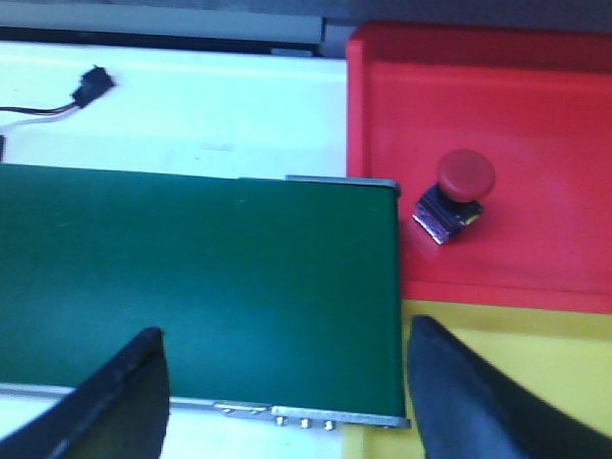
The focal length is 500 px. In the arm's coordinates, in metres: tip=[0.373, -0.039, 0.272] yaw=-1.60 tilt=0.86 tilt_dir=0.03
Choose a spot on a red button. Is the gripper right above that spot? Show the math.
Red button: pixel (465, 173)
Going straight down, the gripper lands at: (319, 452)
Error right in the image ≈ 0.109 m
Error up in the image ≈ 0.159 m
Image right, in the arm's axes = (cos(yaw), sin(yaw)) = (cos(-1.60), sin(-1.60)) = (-0.029, -1.000)
Image up, in the arm's axes = (-sin(yaw), cos(yaw)) = (1.000, -0.029)
Move = error right × image right + error up × image up = 0.109 × (-0.029, -1.000) + 0.159 × (1.000, -0.029) = (0.156, -0.114) m
Target = tip + move = (0.373, -0.039) + (0.156, -0.114) = (0.529, -0.153) m
Distance to move = √(0.156² + (-0.114)²) = 0.193 m
Lined up (within 0.02 m)? 0.193 ≥ 0.02, so no
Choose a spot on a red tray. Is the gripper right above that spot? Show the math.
Red tray: pixel (517, 97)
Going straight down, the gripper lands at: (319, 452)
Error right in the image ≈ 0.197 m
Error up in the image ≈ 0.288 m
Image right, in the arm's axes = (cos(yaw), sin(yaw)) = (cos(-1.60), sin(-1.60)) = (-0.029, -1.000)
Image up, in the arm's axes = (-sin(yaw), cos(yaw)) = (1.000, -0.029)
Move = error right × image right + error up × image up = 0.197 × (-0.029, -1.000) + 0.288 × (1.000, -0.029) = (0.282, -0.205) m
Target = tip + move = (0.373, -0.039) + (0.282, -0.205) = (0.655, -0.244) m
Distance to move = √(0.282² + (-0.205)²) = 0.349 m
Lined up (within 0.02 m)? 0.349 ≥ 0.02, so no
